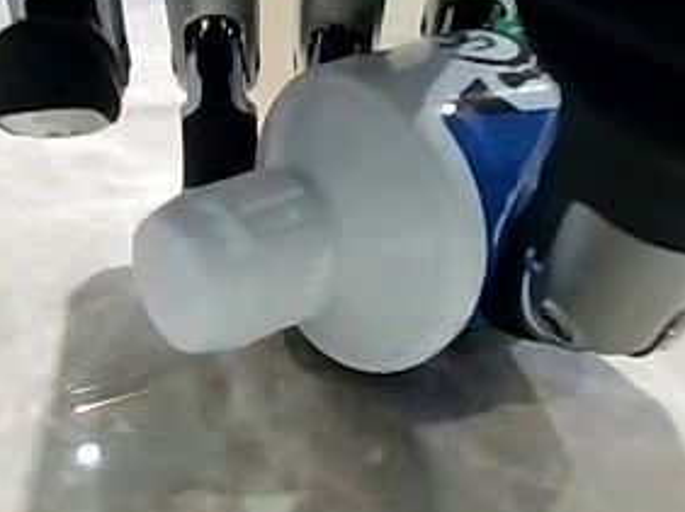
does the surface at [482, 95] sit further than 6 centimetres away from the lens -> Yes.
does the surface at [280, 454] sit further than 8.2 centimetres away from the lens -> Yes.
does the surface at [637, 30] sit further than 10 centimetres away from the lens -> No.
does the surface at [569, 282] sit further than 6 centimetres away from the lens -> Yes.
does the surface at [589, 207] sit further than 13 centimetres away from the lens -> No.
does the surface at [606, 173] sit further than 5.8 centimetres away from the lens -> Yes.
